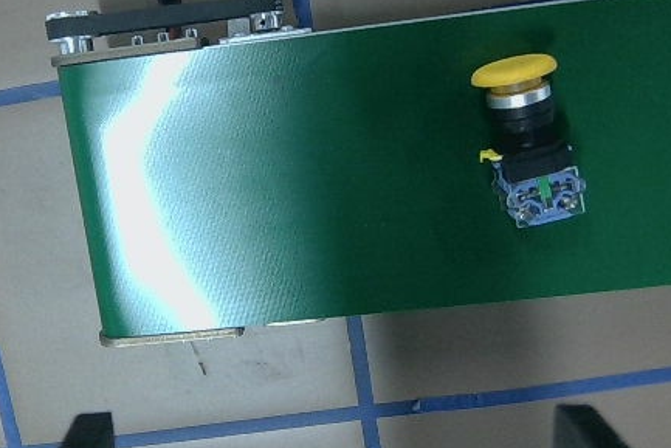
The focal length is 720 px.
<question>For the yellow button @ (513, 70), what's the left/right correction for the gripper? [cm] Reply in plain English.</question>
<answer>To line the gripper up with the yellow button @ (513, 70), it needs to move 10.2 centimetres right.</answer>
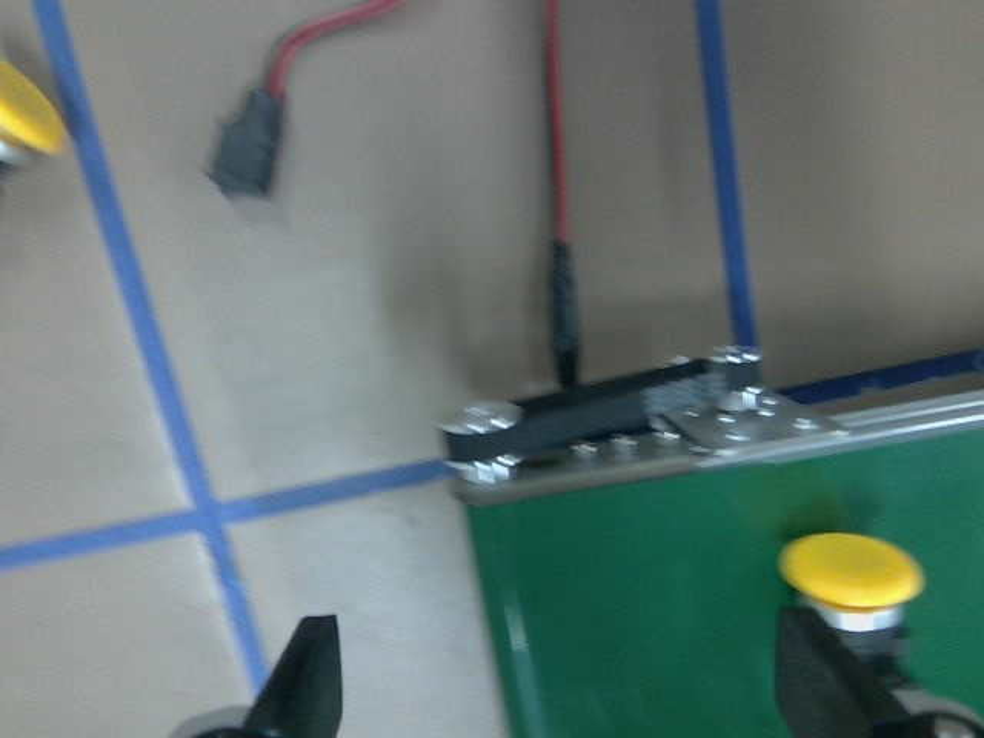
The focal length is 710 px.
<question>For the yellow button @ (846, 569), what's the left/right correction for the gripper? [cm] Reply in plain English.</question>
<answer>To line the gripper up with the yellow button @ (846, 569), it needs to move 10.4 centimetres right.</answer>
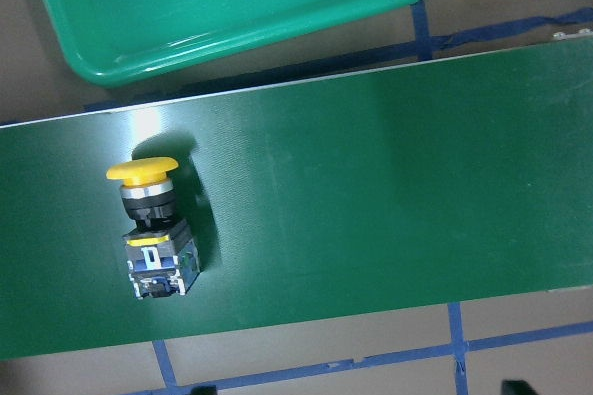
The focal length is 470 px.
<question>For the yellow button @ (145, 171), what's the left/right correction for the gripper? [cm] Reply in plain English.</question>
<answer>To line the gripper up with the yellow button @ (145, 171), it needs to move 10.9 centimetres left.</answer>
